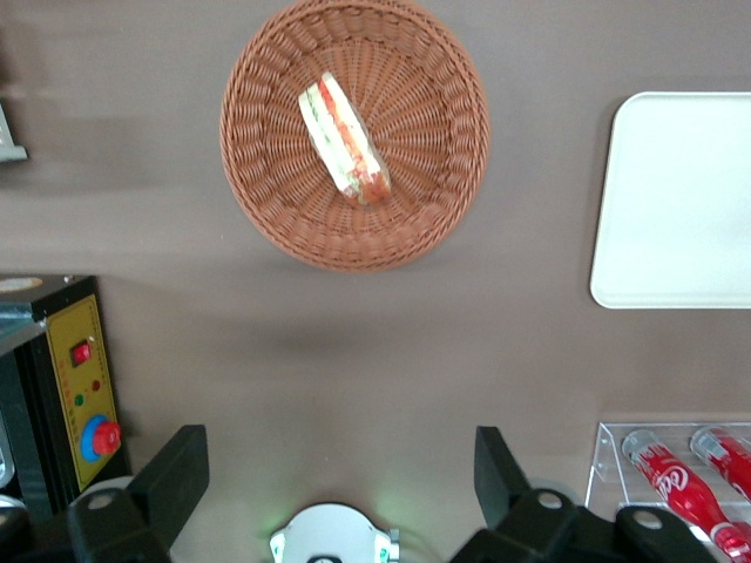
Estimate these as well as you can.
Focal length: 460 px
### Hooking the tray at (681,198) and towing it rightward across the picture would take it which way, toward the centre or away from the centre?
away from the centre

### Which image half, right or left, should the arm drop a lid in so it is on the other side from the part of the tray at (681,198)?
left

